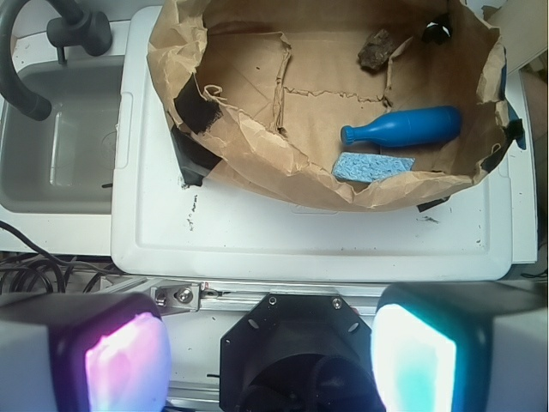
Of the grey sink near (x=61, y=137) and the surface at (x=416, y=263), the one nearer the lens is the surface at (x=416, y=263).
In camera coordinates, the white lid near (x=301, y=240) has a depth of 28 centimeters.
In the real scene, the white lid near (x=301, y=240) and the surface at (x=174, y=39) are separated by 20 centimeters, point to point.
